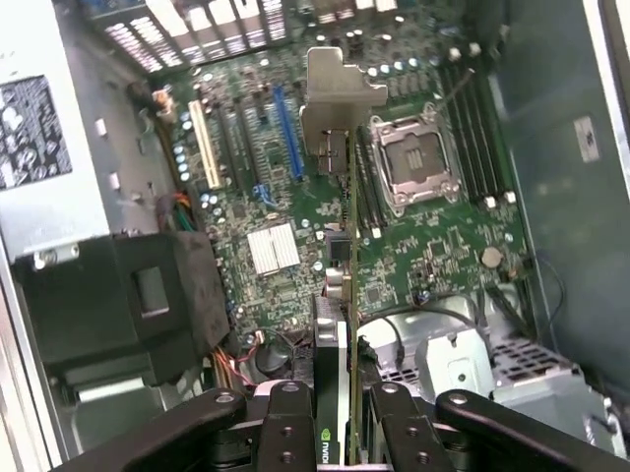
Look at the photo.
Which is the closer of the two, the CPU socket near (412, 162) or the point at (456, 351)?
the point at (456, 351)

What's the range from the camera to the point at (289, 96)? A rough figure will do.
0.38 m

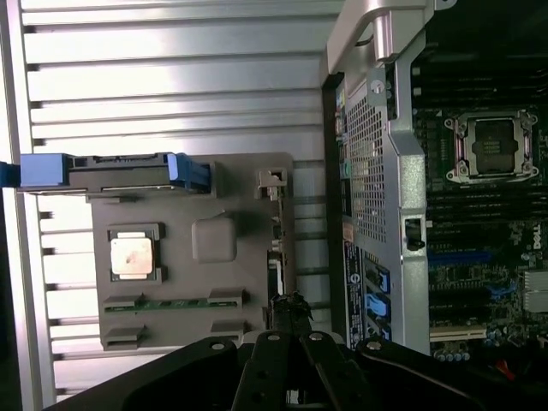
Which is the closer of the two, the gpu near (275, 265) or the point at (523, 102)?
the gpu near (275, 265)

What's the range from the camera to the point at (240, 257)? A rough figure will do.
0.37 m

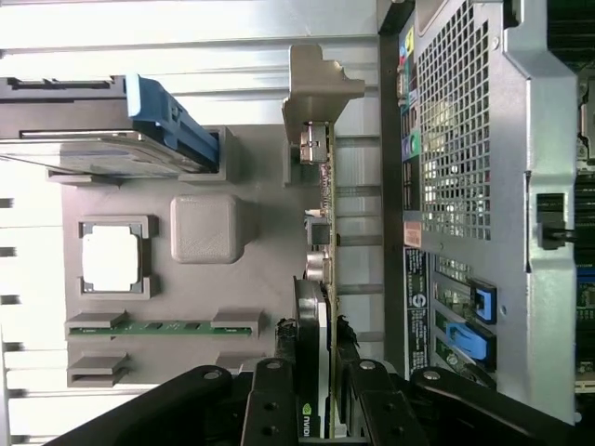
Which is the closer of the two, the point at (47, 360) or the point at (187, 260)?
the point at (187, 260)

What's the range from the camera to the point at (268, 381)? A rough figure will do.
0.10 m

